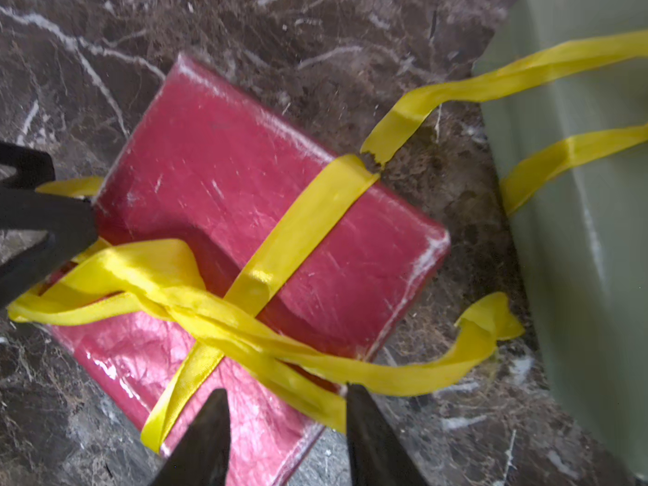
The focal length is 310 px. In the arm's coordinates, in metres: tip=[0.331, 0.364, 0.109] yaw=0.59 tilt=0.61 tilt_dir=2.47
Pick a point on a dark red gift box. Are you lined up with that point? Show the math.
Dark red gift box: at (216, 165)
Going straight down, the gripper lands at: (294, 389)
Error right in the picture ~ -0.033 m
Error up in the picture ~ 0.076 m
Picture right, in the arm's axes = (cos(yaw), sin(yaw)) = (cos(0.59), sin(0.59)) = (0.831, 0.556)
Picture up, in the arm's axes = (-sin(yaw), cos(yaw)) = (-0.556, 0.831)
Move = error right * picture right + error up * picture up = -0.033 * (0.831, 0.556) + 0.076 * (-0.556, 0.831) = (-0.070, 0.045) m
Goal = tip + move = (0.331, 0.364) + (-0.070, 0.045) = (0.261, 0.409) m
Distance to move = sqrt((-0.070)**2 + 0.045**2) = 0.083 m
Lined up (within 0.02 m)? 0.083 >= 0.02, so no
